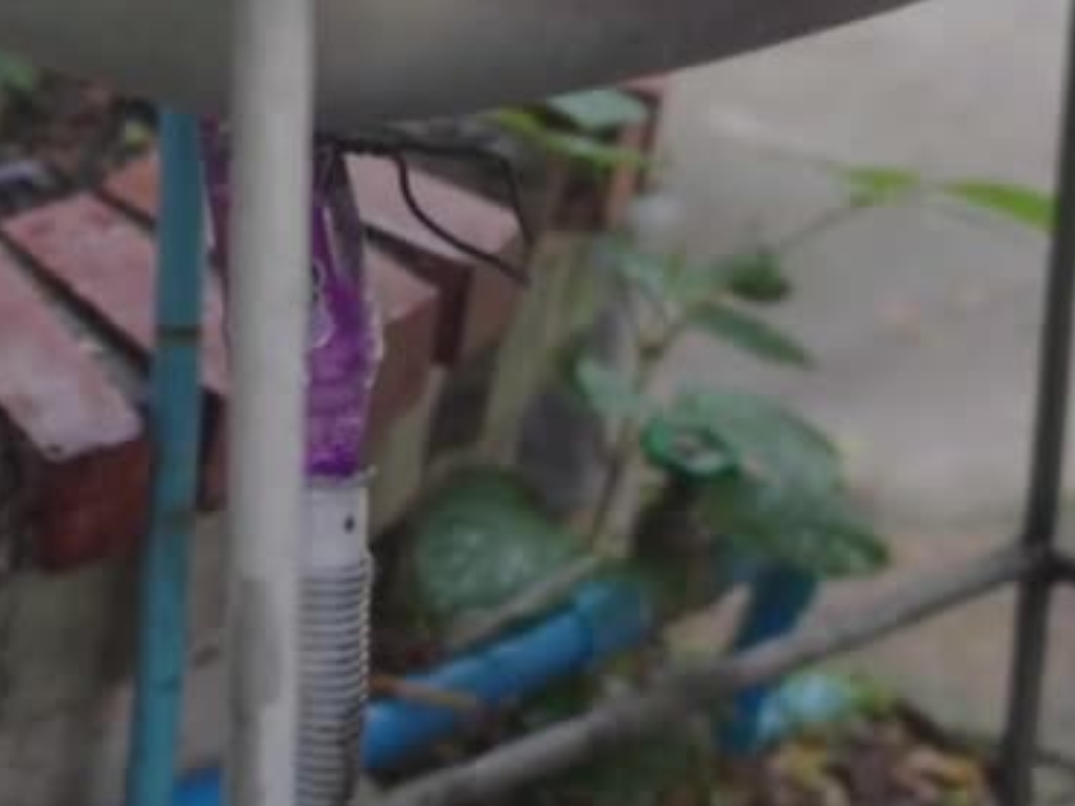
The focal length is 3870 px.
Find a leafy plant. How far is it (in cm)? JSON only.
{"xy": [740, 430], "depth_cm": 213.2}
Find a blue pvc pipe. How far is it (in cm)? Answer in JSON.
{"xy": [760, 629], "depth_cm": 232.3}
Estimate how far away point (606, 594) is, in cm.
217.6
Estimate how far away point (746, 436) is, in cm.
212.9
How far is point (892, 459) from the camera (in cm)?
280.9
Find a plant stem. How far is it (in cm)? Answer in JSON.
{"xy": [670, 340], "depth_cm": 225.1}
